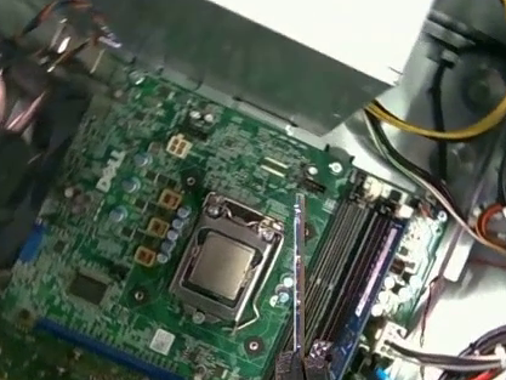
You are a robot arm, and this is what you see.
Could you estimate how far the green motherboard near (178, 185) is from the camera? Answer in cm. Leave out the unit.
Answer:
29.1
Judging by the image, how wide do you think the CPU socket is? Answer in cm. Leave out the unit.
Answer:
4.9
